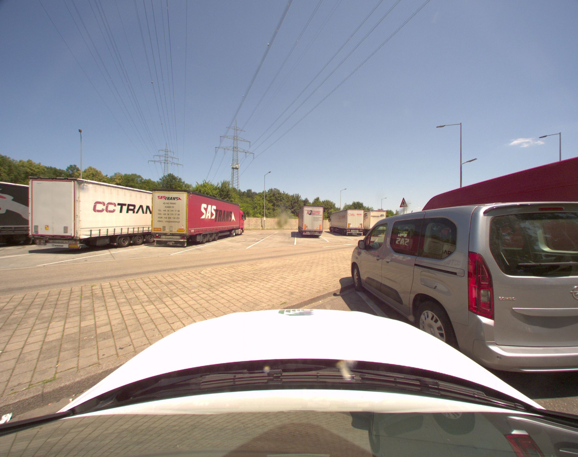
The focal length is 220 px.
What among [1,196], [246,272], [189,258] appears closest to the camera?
[246,272]

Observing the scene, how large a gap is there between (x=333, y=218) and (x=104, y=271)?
39.2 metres

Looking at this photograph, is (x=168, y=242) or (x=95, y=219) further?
(x=168, y=242)

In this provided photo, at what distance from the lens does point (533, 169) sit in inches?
146

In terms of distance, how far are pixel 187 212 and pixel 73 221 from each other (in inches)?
220

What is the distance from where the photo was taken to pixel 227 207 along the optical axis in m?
23.6

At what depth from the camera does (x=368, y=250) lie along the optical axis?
454 centimetres

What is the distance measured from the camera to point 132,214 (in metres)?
15.2

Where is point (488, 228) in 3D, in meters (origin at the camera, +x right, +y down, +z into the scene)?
(1.90, 0.02, 2.10)

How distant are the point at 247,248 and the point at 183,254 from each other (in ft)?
15.1

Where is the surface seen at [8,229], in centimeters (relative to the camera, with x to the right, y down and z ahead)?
(-1775, 14, 1347)

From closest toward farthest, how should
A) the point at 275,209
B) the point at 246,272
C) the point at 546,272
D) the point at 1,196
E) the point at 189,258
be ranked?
the point at 546,272, the point at 246,272, the point at 189,258, the point at 1,196, the point at 275,209

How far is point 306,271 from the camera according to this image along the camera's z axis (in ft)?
22.8

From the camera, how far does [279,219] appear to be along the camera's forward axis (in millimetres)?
52466

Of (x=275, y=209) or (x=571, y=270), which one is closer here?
(x=571, y=270)

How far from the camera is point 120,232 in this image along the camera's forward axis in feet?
46.6

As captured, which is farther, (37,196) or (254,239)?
(254,239)

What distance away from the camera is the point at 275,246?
57.6 ft

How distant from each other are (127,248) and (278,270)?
13325 millimetres

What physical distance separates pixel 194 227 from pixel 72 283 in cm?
1018

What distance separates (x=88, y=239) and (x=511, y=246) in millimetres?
17674

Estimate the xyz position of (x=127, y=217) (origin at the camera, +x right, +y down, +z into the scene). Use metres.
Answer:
(-11.31, -0.70, 14.78)

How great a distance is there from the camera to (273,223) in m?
51.0
